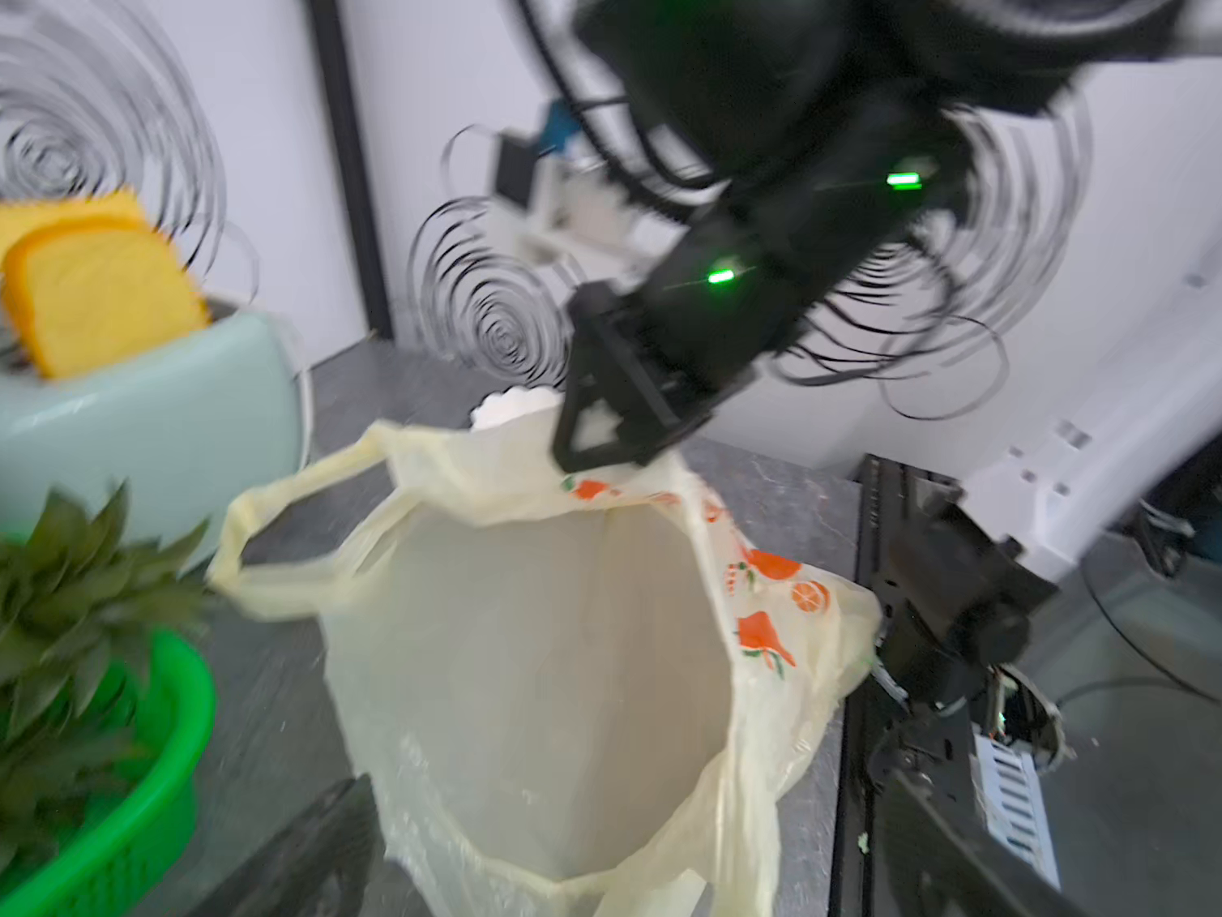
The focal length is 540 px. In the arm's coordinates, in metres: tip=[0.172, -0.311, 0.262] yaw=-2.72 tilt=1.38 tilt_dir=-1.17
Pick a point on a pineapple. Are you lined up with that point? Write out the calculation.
Pineapple: pixel (10, 613)
Spot straight below the gripper: below the picture
Gap right in the picture ≈ -0.265 m
Gap up in the picture ≈ 0.116 m
Picture right, in the arm's axes = (cos(yaw), sin(yaw)) = (cos(-2.72), sin(-2.72)) = (-0.912, -0.409)
Picture up, in the arm's axes = (-sin(yaw), cos(yaw)) = (0.409, -0.912)
Move = gap right · picture right + gap up · picture up = -0.265 · (-0.912, -0.409) + 0.116 · (0.409, -0.912) = (0.289, 0.003) m
Goal = tip + move = (0.172, -0.311) + (0.289, 0.003) = (0.461, -0.308) m
Distance to move = √(0.289² + 0.003²) = 0.289 m
Lined up (within 0.02 m)? 0.289 ≥ 0.02, so no
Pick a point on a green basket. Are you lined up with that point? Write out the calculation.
Green basket: pixel (97, 858)
Spot straight below the gripper: below the picture
Gap right in the picture ≈ -0.197 m
Gap up in the picture ≈ 0.045 m
Picture right, in the arm's axes = (cos(yaw), sin(yaw)) = (cos(-2.72), sin(-2.72)) = (-0.912, -0.409)
Picture up, in the arm's axes = (-sin(yaw), cos(yaw)) = (0.409, -0.912)
Move = gap right · picture right + gap up · picture up = -0.197 · (-0.912, -0.409) + 0.045 · (0.409, -0.912) = (0.198, 0.040) m
Goal = tip + move = (0.172, -0.311) + (0.198, 0.040) = (0.370, -0.271) m
Distance to move = √(0.198² + 0.040²) = 0.202 m
Lined up (within 0.02 m)? 0.202 ≥ 0.02, so no
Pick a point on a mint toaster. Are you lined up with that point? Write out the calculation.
Mint toaster: pixel (105, 439)
Spot straight below the gripper: below the picture
Gap right in the picture ≈ -0.332 m
Gap up in the picture ≈ 0.260 m
Picture right, in the arm's axes = (cos(yaw), sin(yaw)) = (cos(-2.72), sin(-2.72)) = (-0.912, -0.409)
Picture up, in the arm's axes = (-sin(yaw), cos(yaw)) = (0.409, -0.912)
Move = gap right · picture right + gap up · picture up = -0.332 · (-0.912, -0.409) + 0.260 · (0.409, -0.912) = (0.409, -0.101) m
Goal = tip + move = (0.172, -0.311) + (0.409, -0.101) = (0.581, -0.412) m
Distance to move = √(0.409² + (-0.101)²) = 0.421 m
Lined up (within 0.02 m)? 0.421 ≥ 0.02, so no
